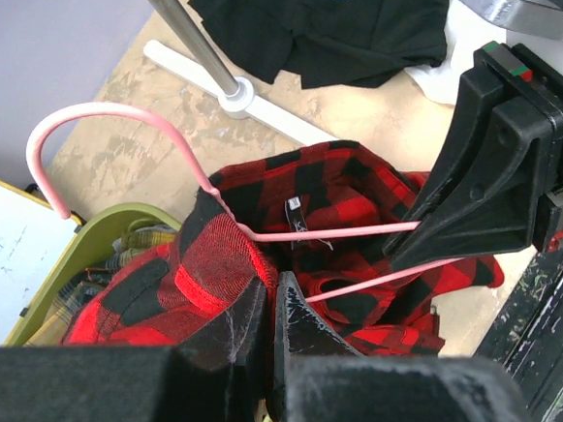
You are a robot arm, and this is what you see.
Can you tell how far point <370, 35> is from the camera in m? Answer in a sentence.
In this image, the depth of point <370, 35> is roughly 0.520 m.
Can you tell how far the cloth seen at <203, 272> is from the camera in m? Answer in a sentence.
In this image, the depth of the cloth seen at <203, 272> is roughly 0.163 m.
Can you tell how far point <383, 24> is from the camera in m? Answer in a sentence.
In this image, the depth of point <383, 24> is roughly 0.509 m.
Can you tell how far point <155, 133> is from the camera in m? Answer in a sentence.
In this image, the depth of point <155, 133> is roughly 0.610 m.
